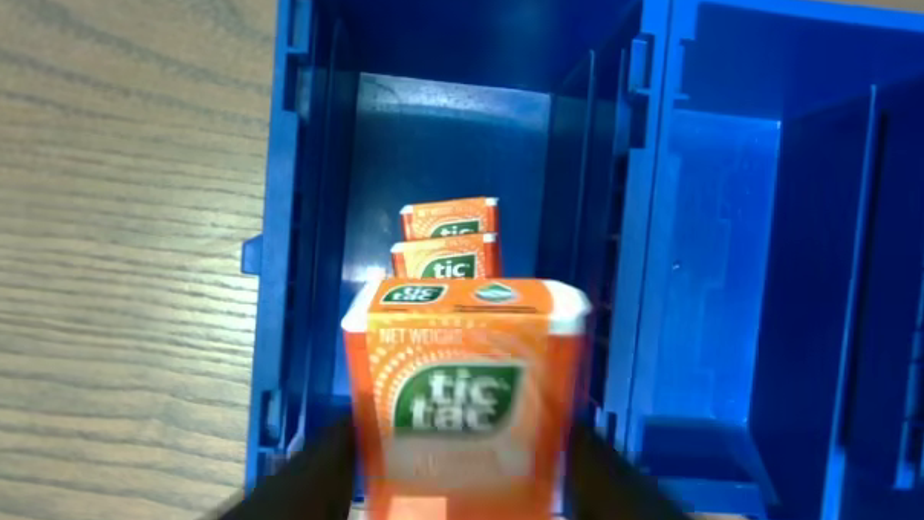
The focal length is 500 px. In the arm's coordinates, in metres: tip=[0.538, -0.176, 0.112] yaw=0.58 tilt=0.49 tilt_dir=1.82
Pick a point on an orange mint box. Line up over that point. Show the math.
Orange mint box: at (462, 387)
Going straight down, the gripper lands at: (452, 446)
Error right in the picture ≈ 0.000 m
Error up in the picture ≈ 0.014 m
Picture right, in the arm's axes = (cos(yaw), sin(yaw)) = (cos(0.58), sin(0.58)) = (0.836, 0.548)
Picture up, in the arm's axes = (-sin(yaw), cos(yaw)) = (-0.548, 0.836)
Move = error right × picture right + error up × picture up = 0.000 × (0.836, 0.548) + 0.014 × (-0.548, 0.836) = (-0.008, 0.012) m
Goal = tip + move = (0.538, -0.176) + (-0.008, 0.012) = (0.530, -0.164) m
Length of the move = √((-0.008)² + 0.012²) = 0.014 m
Already lined up (within 0.02 m)? 0.014 < 0.02, so yes
